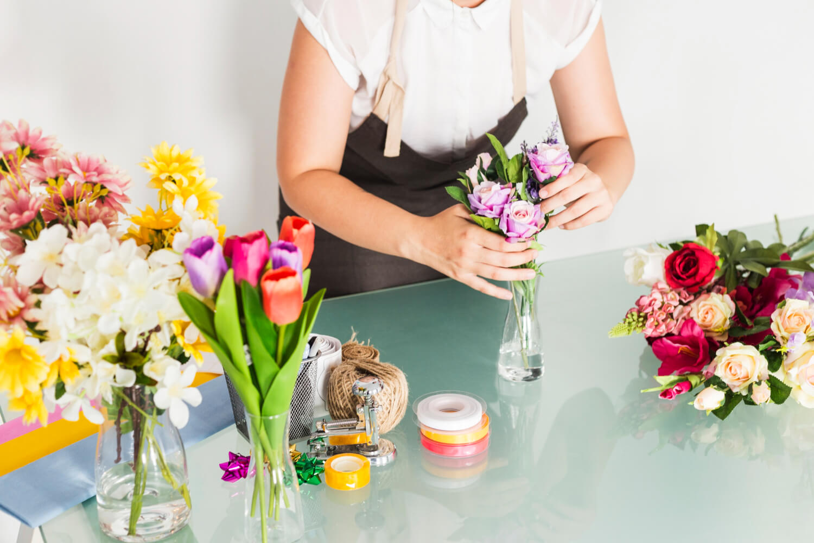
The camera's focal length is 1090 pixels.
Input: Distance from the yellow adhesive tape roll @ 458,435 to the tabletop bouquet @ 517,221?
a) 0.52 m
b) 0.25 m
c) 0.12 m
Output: b)
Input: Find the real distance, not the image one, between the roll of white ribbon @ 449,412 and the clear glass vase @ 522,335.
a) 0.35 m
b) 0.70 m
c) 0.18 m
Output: c)
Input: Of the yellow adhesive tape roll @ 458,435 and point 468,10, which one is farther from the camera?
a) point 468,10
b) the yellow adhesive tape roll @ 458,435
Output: a)
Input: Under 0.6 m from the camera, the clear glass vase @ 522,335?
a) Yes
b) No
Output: b)
